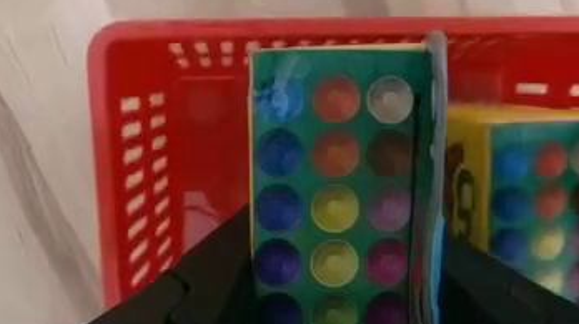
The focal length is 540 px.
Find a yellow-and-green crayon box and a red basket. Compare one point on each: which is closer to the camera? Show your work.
Yellow-and-green crayon box: pixel (336, 216), depth: about 8.2 cm
Red basket: pixel (142, 147), depth: about 15.4 cm
Depths: 8.2 < 15.4
Answer: yellow-and-green crayon box
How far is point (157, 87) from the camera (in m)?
0.163
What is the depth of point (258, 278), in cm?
8.2
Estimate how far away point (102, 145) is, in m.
0.133
